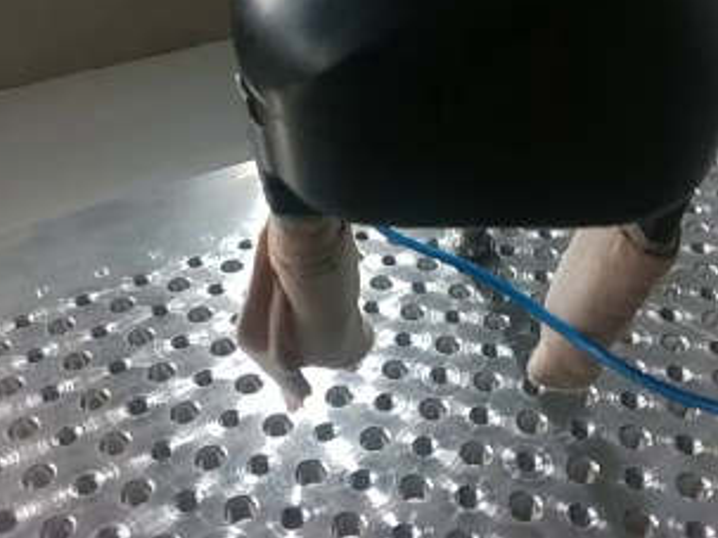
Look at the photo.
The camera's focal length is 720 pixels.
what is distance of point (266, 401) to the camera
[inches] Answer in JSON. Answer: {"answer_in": 8.5}
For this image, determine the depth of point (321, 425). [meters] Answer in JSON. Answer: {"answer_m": 0.206}
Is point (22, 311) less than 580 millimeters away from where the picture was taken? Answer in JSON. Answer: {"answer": true}
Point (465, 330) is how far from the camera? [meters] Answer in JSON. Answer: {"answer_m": 0.235}
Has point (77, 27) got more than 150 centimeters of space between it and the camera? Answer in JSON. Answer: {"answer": true}
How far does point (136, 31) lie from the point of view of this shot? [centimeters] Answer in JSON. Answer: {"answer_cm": 235.6}
